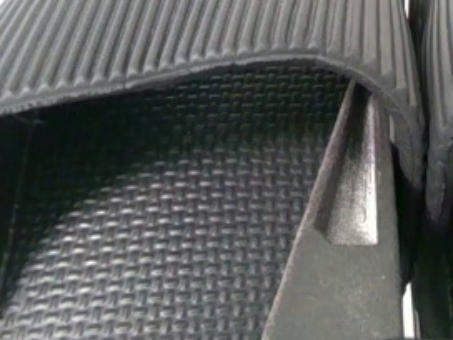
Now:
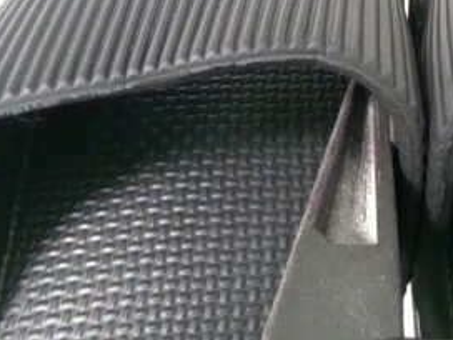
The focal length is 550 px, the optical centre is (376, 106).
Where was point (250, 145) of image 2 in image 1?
moved
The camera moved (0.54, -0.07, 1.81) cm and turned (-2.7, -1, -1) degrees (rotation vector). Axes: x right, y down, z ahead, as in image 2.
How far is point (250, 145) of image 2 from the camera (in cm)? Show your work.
Same point in image 1: it moved, so can't triangulate
Depth by eye ≈ 11.3 cm
